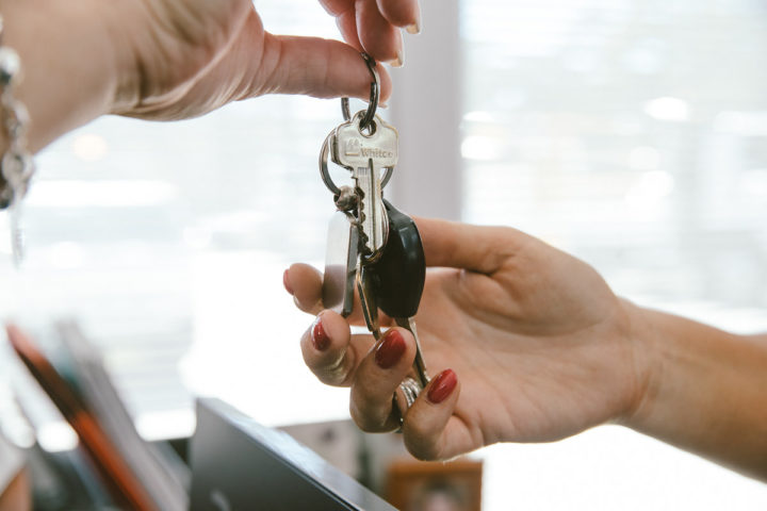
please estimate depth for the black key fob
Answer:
Close to 0.394 m.
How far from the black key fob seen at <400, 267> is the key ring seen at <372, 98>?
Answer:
It's about 0.075 m.
